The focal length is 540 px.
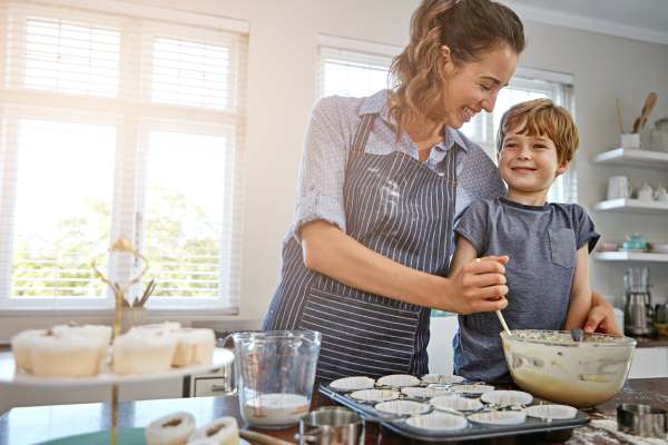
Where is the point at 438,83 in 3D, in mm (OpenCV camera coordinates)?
(255, -340, 1320)

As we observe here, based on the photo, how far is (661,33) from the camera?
157 inches

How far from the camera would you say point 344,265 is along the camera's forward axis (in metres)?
1.12

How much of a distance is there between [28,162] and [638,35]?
4.14 meters

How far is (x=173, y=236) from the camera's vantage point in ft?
9.79

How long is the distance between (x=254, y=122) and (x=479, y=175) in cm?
186

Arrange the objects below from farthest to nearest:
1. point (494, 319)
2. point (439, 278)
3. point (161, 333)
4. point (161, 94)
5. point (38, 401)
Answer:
point (161, 94), point (38, 401), point (494, 319), point (439, 278), point (161, 333)

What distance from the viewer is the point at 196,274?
301 centimetres

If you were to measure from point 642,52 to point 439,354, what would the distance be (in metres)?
2.80

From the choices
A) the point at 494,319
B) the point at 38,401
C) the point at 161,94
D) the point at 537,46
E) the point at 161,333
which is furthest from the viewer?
the point at 537,46

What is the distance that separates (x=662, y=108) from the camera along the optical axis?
3988 mm

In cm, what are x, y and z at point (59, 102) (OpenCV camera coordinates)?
(-145, -63, 285)

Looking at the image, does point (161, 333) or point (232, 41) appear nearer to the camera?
point (161, 333)

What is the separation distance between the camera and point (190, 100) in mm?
3074

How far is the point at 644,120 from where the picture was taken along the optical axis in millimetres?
3703

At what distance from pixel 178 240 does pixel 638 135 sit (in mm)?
3079

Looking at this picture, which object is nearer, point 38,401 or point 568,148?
point 568,148

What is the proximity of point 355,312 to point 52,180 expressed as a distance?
2298mm

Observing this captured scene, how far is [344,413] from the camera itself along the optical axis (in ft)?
2.27

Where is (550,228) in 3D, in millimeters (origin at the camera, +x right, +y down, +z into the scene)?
(551, 16, 1370)

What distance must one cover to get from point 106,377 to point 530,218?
1.15 m

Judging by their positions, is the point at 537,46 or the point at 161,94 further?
the point at 537,46

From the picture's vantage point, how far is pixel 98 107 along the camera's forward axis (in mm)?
2900
